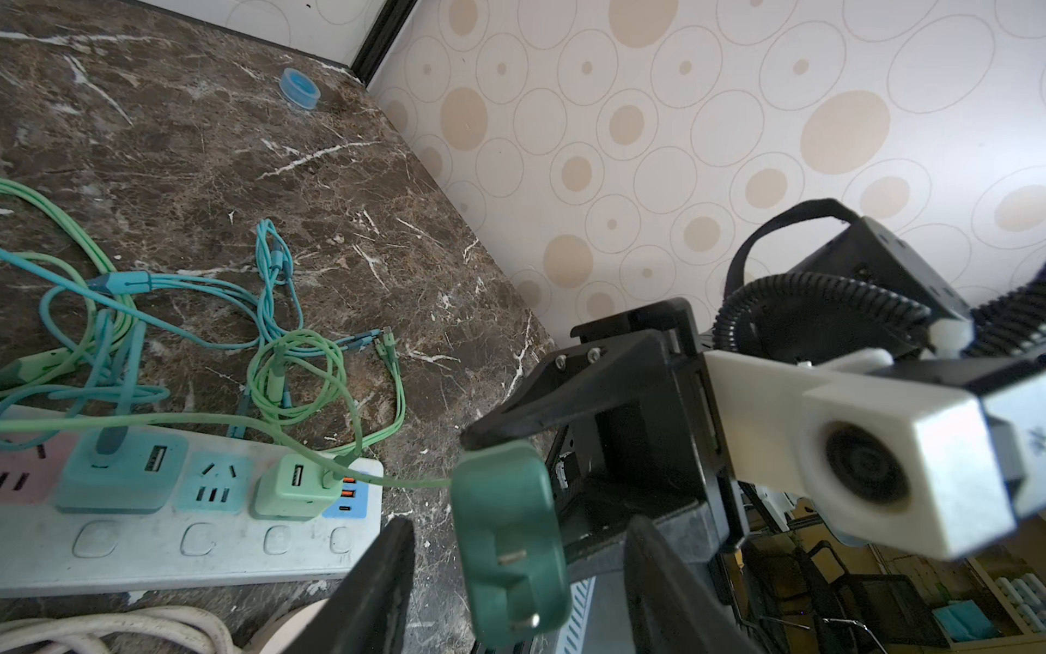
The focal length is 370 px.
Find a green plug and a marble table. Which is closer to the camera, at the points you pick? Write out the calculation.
Green plug: pixel (507, 526), depth ≈ 9.1 cm
Marble table: pixel (283, 142), depth ≈ 46.4 cm
Compare the depths: 9.1 < 46.4
Closer to the camera: green plug
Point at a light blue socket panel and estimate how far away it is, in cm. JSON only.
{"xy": [212, 487], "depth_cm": 22.8}
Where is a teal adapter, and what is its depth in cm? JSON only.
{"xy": [113, 470], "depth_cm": 17.0}
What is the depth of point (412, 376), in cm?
42.9
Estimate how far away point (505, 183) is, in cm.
74.2
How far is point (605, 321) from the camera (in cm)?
18.2
